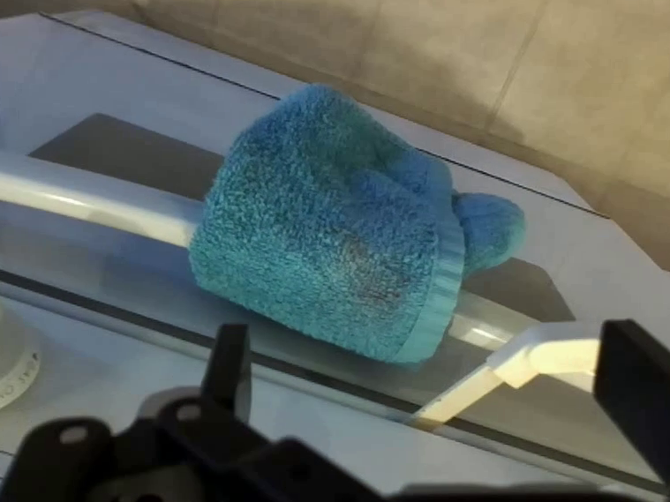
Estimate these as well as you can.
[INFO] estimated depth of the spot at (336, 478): 9.0 centimeters
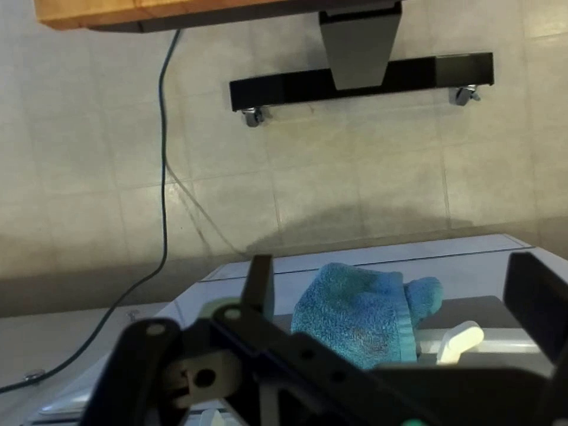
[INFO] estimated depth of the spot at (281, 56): 114.4 centimeters
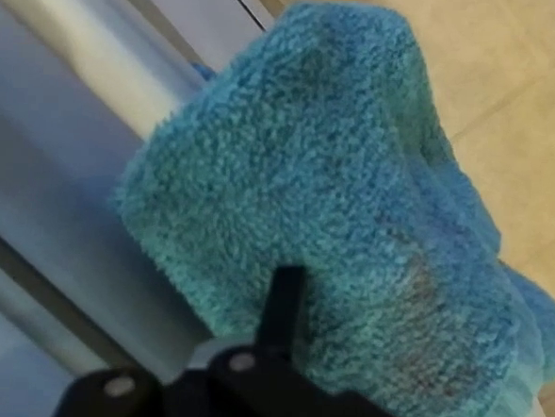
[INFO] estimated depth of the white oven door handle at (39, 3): 15.2 centimeters
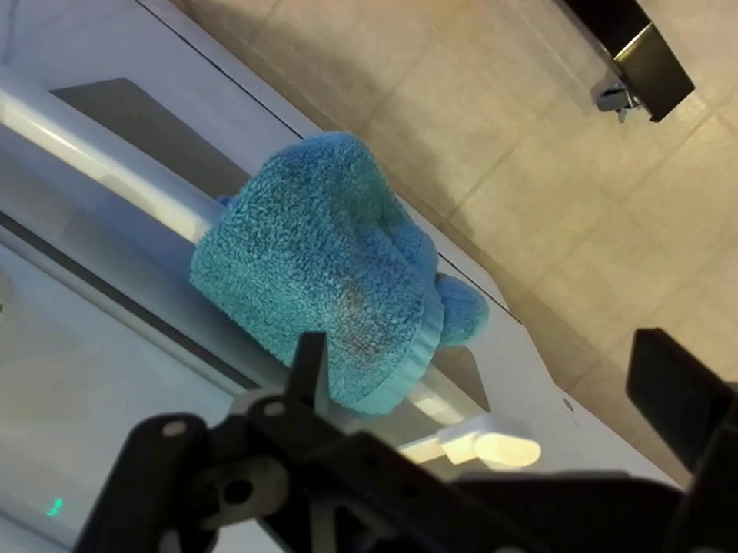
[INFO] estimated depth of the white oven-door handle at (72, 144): 23.7 centimeters
